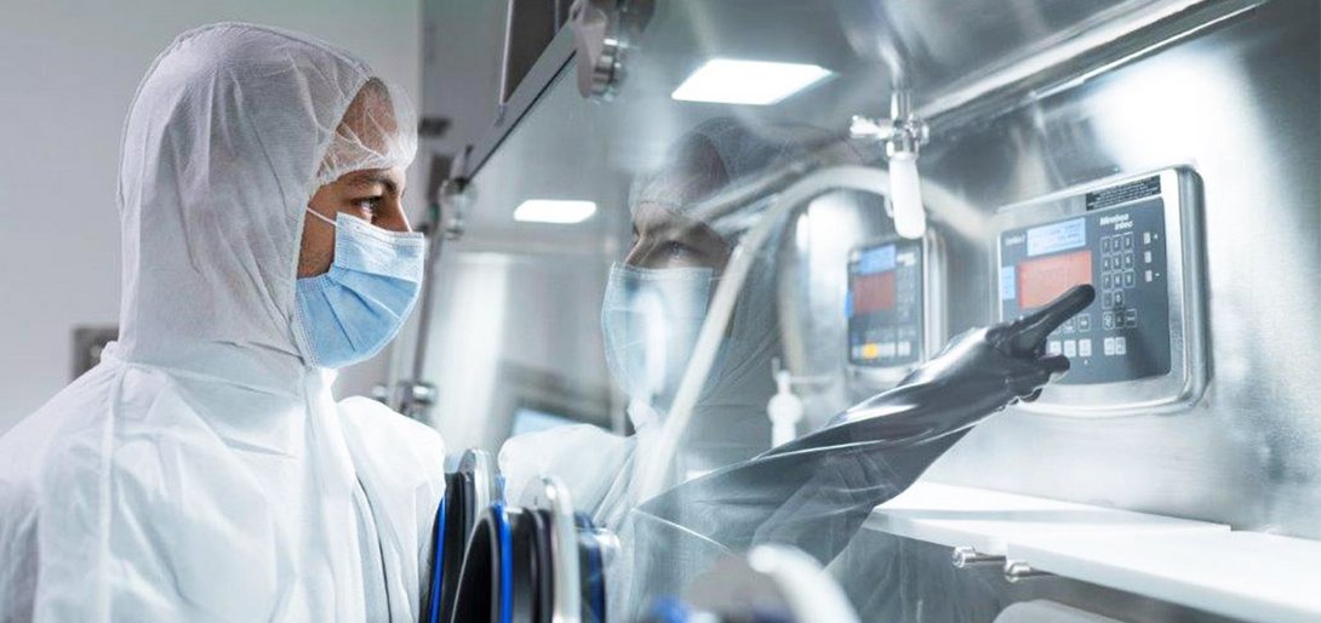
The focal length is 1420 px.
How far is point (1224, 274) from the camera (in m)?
1.094
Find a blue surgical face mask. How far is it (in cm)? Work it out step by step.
Position in the image: (360, 292)
Endpoints: (316, 365), (395, 233)
Span in pixels = √((395 - 316)² + (365 - 233)²) = 154 px
Actual span ≈ 13.9 cm
Depth = focal length · actual span / span in pixels = 1420 · 13.9 / 154 = 128.2 cm
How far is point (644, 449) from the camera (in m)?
1.050
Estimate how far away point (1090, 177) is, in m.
1.220
